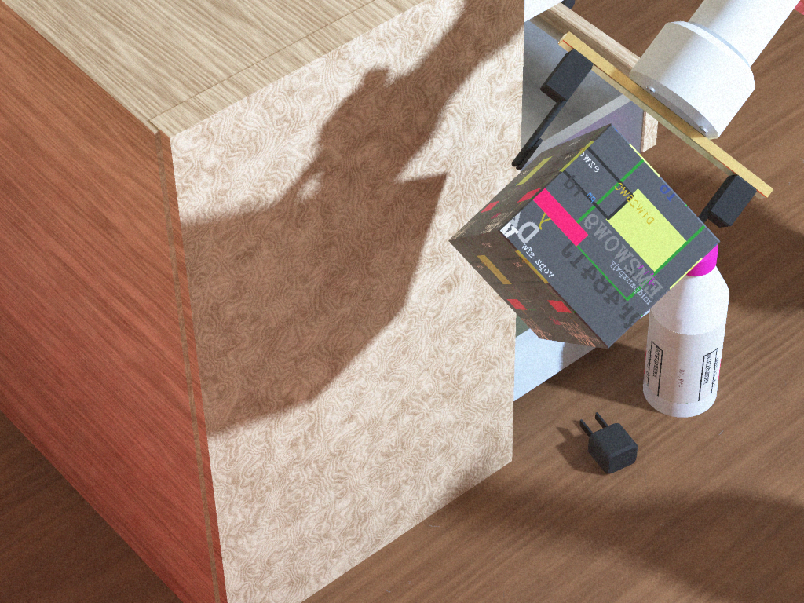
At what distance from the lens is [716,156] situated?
3.786 ft

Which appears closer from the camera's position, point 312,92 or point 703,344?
point 312,92

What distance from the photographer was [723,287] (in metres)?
1.498

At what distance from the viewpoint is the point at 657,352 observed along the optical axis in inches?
60.17

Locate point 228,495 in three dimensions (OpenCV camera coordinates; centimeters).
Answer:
(-10.4, 11.6, 133.1)

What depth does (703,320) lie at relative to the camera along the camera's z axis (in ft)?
4.895

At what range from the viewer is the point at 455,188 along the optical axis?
4.287 ft

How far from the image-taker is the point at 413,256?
131.7 centimetres

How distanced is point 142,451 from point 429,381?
18.6 centimetres

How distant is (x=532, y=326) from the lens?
4.078 ft

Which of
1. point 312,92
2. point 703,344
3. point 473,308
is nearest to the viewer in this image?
point 312,92

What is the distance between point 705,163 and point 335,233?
566 mm

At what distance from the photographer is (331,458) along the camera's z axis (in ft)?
4.539

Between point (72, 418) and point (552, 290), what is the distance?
0.505 m

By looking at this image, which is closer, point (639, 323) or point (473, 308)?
point (473, 308)

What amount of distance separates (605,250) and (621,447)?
48.9 cm

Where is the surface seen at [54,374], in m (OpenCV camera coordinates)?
(-0.225, 0.047, 1.440)
